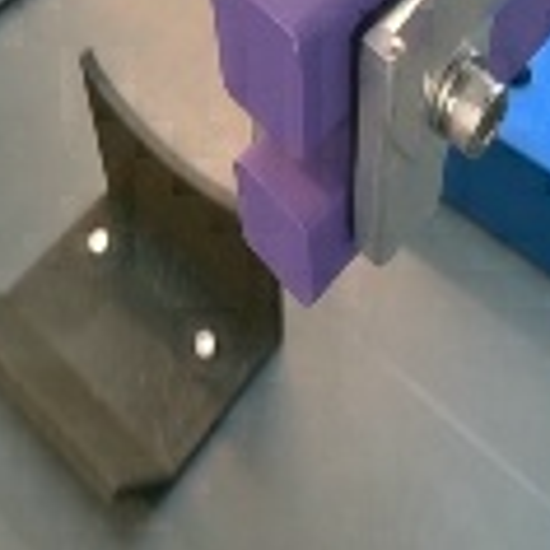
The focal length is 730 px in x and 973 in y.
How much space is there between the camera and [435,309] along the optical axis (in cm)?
36.9

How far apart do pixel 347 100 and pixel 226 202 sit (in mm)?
207

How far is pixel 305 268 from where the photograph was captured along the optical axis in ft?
0.440

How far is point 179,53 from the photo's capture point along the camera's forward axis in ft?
1.527

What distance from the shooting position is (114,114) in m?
0.353

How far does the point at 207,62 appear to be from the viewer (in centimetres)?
46.1

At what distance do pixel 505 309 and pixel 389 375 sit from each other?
6.9 cm

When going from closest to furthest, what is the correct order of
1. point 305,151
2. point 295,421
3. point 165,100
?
point 305,151, point 295,421, point 165,100

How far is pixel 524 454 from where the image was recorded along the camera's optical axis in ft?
1.077

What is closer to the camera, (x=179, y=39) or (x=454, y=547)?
(x=454, y=547)

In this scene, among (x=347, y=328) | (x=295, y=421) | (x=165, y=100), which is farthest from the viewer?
(x=165, y=100)

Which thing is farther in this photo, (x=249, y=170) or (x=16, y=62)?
(x=16, y=62)

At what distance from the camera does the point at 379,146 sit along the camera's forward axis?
0.119 meters

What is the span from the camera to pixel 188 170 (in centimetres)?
33.8

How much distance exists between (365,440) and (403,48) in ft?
0.792

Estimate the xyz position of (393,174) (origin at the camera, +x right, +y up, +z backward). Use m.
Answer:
(0.020, 0.013, -0.123)

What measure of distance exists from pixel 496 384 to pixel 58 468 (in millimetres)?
207

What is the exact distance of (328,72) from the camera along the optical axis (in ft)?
0.377

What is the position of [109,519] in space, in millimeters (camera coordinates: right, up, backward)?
(-72, -81, -319)

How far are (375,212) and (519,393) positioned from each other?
0.801 feet

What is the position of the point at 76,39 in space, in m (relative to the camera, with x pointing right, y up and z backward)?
(-0.126, 0.113, -0.475)

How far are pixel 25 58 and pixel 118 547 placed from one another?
260 mm

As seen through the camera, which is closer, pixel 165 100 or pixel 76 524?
pixel 76 524
